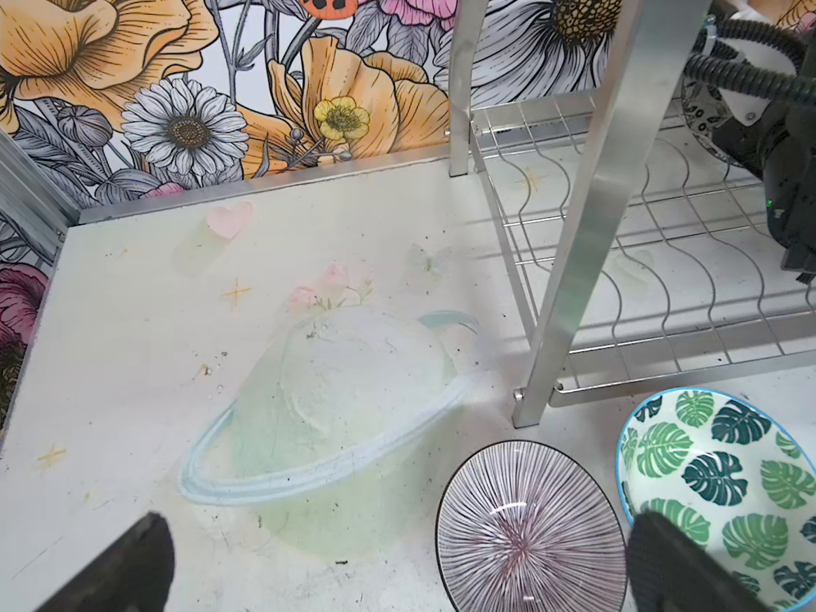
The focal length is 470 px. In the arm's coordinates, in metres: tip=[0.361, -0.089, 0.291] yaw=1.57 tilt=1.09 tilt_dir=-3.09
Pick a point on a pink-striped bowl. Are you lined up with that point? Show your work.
Pink-striped bowl: at (529, 550)
Going straight down, the gripper lands at: (440, 610)
Offset right in the picture ≈ 0.063 m
Offset up in the picture ≈ 0.030 m
Picture right, in the arm's axes = (cos(yaw), sin(yaw)) = (cos(1.57), sin(1.57)) = (0.001, 1.000)
Picture up, in the arm's axes = (-sin(yaw), cos(yaw)) = (-1.000, 0.001)
Move = offset right * picture right + offset up * picture up = 0.063 * (0.001, 1.000) + 0.030 * (-1.000, 0.001) = (-0.030, 0.063) m
Target = tip + move = (0.361, -0.089) + (-0.030, 0.063) = (0.331, -0.026) m
Length of the move = sqrt((-0.030)^2 + 0.063^2) = 0.070 m
Lined up (within 0.02 m)? 0.070 >= 0.02, so no
